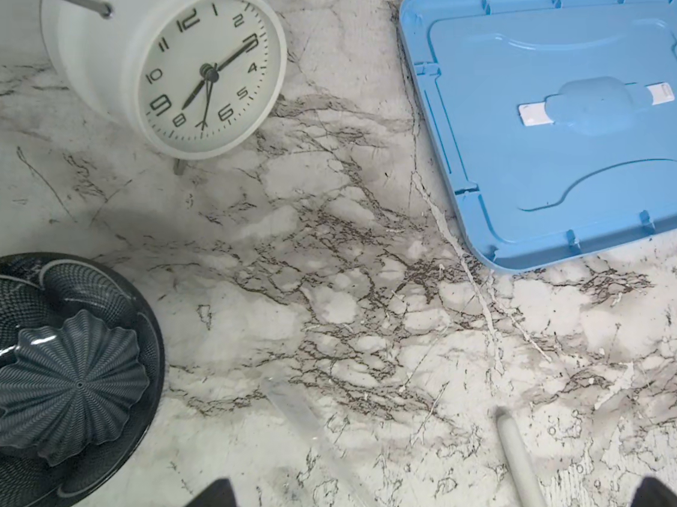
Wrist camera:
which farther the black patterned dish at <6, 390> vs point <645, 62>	Point <645, 62>.
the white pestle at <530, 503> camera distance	23.2 centimeters.
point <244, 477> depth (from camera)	25.4 centimeters.
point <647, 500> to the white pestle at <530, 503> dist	20.3 centimeters.
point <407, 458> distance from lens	25.3 centimeters.
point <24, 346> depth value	25.9 centimeters.
